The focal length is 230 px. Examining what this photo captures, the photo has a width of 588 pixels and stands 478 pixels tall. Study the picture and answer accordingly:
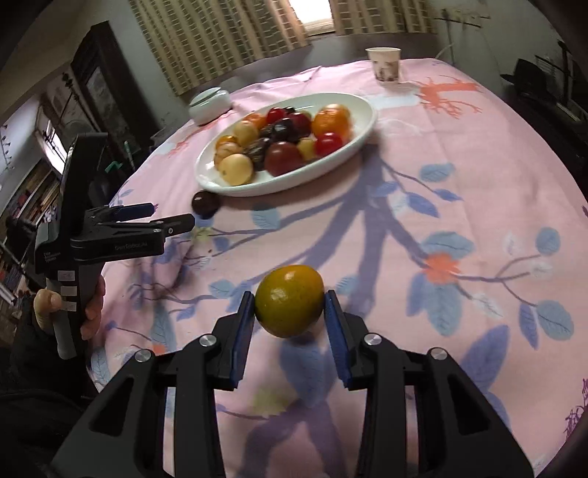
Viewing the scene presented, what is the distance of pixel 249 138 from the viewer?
28.7cm

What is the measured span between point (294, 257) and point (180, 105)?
1.671 m

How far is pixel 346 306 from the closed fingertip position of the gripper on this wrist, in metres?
0.035

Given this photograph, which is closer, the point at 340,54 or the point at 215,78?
the point at 340,54

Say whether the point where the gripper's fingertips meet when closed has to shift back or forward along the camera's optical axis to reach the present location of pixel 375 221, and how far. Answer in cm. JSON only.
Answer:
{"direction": "forward", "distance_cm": 4.2}

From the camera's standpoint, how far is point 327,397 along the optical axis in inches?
4.12

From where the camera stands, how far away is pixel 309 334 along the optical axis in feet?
0.442

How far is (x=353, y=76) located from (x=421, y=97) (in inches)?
10.09

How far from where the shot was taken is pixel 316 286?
112 mm

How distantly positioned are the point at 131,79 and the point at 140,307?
1847 millimetres

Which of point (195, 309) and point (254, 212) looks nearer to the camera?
point (195, 309)

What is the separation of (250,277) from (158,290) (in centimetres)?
11.1

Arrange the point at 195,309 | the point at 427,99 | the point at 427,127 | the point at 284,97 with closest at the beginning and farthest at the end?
the point at 195,309 → the point at 427,127 → the point at 427,99 → the point at 284,97

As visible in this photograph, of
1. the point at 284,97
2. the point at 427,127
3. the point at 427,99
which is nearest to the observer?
the point at 427,127

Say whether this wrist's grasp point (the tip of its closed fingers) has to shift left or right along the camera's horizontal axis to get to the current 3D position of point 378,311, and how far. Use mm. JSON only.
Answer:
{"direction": "right", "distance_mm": 52}

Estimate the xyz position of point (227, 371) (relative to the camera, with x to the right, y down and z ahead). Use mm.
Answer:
(-21, 44, 64)

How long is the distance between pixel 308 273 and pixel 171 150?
23.59 inches

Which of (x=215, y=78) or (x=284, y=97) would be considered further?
(x=215, y=78)

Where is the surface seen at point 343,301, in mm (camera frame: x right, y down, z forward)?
(34, 39, 140)

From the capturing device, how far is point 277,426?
0.311 feet

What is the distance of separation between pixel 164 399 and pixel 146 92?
195.6 centimetres

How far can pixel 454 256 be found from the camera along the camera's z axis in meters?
0.125

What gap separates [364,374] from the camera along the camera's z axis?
0.203 ft

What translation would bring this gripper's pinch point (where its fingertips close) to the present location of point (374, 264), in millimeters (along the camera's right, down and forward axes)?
(56, -20, 19)

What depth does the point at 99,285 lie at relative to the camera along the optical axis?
0.165 meters

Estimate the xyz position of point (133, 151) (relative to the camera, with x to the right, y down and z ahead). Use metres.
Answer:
(-1.268, -0.714, 1.391)

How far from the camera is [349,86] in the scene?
15.78 inches
